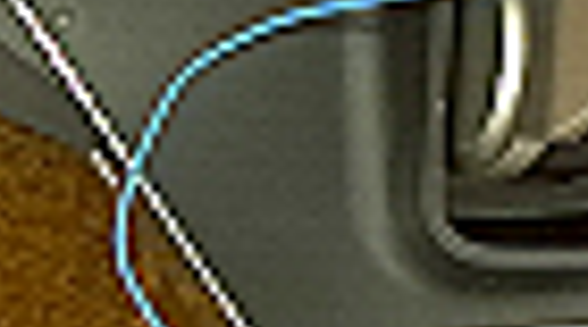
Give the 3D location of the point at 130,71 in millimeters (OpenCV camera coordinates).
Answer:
(-84, -47, 410)

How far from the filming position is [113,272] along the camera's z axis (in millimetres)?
706

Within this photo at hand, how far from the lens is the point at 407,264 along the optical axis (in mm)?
432

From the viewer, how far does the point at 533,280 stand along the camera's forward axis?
44.8cm

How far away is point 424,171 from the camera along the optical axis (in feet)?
1.345

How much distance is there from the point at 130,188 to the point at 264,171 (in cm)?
7.2

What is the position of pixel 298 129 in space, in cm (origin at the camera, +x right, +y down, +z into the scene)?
(0.3, -1.8, 42.0)

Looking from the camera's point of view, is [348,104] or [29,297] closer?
[348,104]

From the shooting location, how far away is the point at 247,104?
0.417 metres

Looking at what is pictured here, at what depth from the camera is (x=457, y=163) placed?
388 millimetres

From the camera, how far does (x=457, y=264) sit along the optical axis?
0.435 meters

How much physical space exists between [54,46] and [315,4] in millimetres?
134

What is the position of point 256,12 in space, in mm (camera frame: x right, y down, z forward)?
(-19, -80, 417)

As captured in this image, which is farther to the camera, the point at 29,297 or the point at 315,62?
the point at 29,297

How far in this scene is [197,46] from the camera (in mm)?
414

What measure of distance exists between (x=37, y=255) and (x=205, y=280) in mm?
336

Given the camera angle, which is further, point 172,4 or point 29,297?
point 29,297

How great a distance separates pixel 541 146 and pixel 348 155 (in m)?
0.116

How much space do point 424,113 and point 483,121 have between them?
52 mm

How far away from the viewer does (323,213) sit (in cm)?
42.3

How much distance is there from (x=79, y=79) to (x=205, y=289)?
4.92 inches
